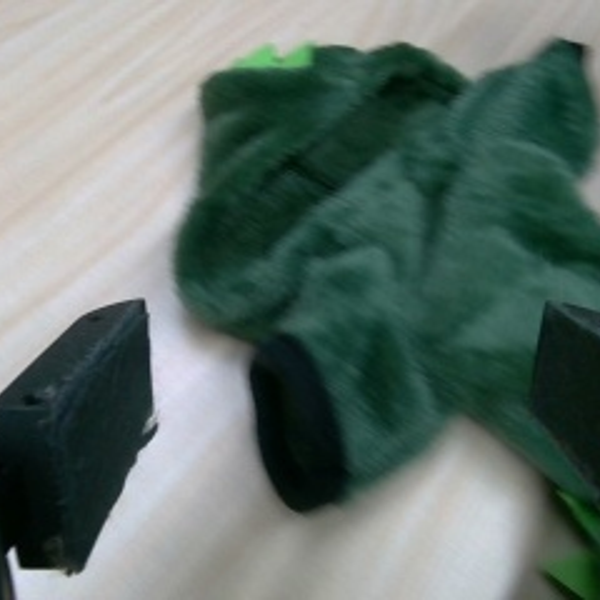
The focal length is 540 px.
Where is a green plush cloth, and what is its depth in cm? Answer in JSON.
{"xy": [393, 228], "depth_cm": 17.2}
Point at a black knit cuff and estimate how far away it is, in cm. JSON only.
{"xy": [301, 443], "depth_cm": 14.6}
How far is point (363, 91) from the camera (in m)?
0.196
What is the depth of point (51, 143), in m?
0.222
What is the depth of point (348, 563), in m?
0.158
